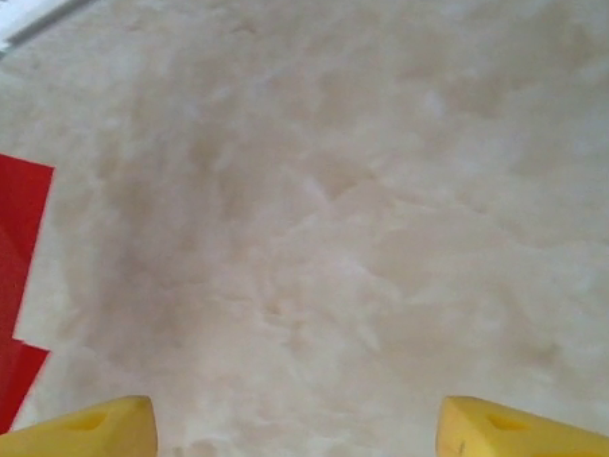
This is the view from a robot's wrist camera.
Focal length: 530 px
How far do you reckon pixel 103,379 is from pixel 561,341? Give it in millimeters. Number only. 328
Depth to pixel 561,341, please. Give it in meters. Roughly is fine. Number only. 0.23
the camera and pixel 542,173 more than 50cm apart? no
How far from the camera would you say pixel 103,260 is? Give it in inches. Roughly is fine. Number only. 18
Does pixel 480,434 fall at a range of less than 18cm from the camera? yes
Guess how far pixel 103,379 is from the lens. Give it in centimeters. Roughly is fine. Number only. 41
